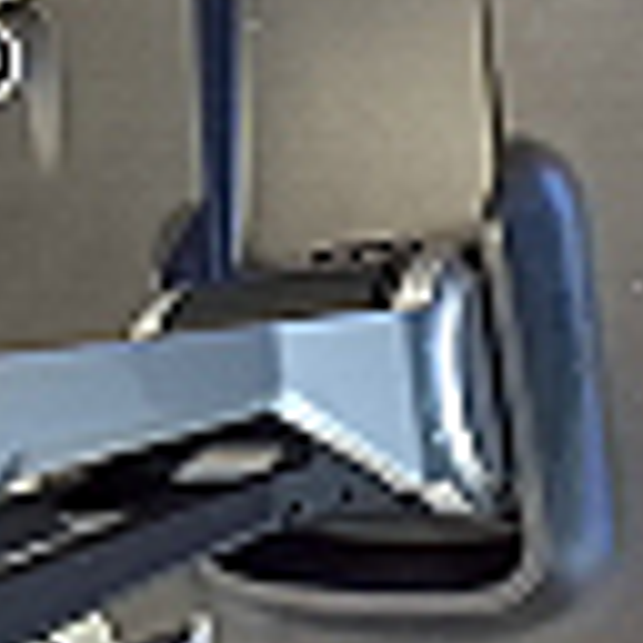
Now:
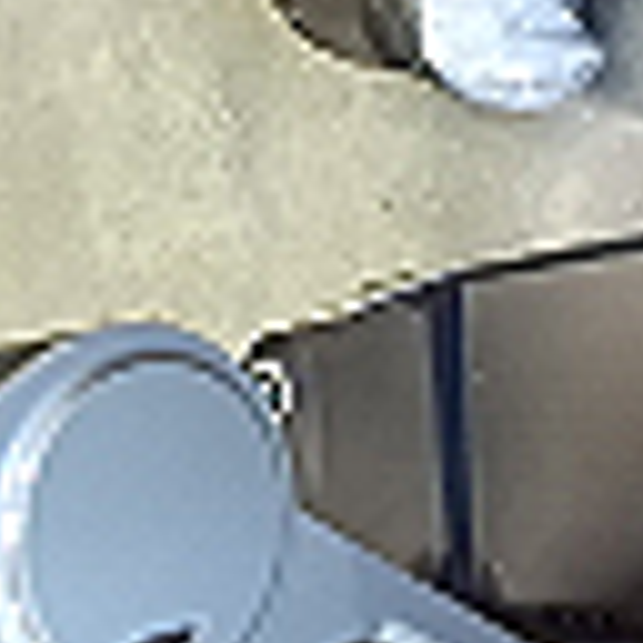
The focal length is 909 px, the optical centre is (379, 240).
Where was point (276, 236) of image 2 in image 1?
hidden
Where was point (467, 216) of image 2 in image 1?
out of view
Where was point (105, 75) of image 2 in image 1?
out of view
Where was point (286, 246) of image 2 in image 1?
hidden
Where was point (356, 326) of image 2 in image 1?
out of view
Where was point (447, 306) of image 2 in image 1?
out of view
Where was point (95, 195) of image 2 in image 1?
out of view
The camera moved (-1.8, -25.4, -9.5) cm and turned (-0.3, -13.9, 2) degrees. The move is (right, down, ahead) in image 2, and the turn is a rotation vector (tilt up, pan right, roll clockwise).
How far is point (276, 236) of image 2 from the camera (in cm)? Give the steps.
Same point in image 1: hidden, so can't triangulate
Depth ≈ 116.3 cm
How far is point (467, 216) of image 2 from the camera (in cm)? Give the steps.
Same point in image 1: out of view, so can't triangulate
Depth ≈ 96.4 cm
